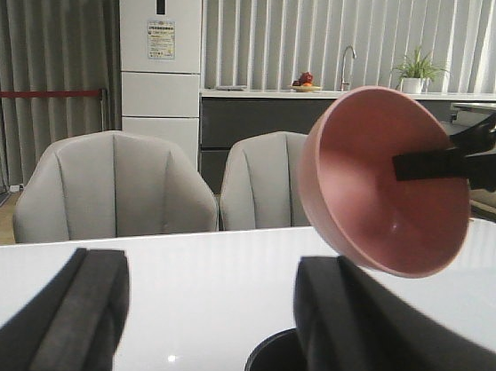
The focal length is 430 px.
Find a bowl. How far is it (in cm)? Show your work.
Position in the image: (398, 227)
Edge pixels: (300, 157), (468, 201)
Size in the image = sqrt((468 - 300)^2 + (201 - 157)^2) = 174 px
Actual size: about 12.4 cm
Depth = focal length * actual size / size in the image = 430 * 12.4 / 174 = 30.6 cm
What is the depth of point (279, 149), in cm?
127.5
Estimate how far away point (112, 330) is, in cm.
9.8
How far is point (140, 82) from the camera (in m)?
3.148
